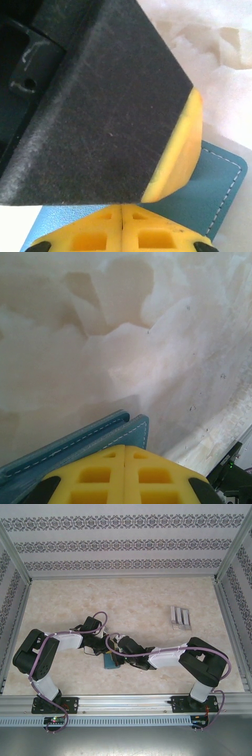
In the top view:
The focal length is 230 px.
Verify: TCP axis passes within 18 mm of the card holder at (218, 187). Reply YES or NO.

NO

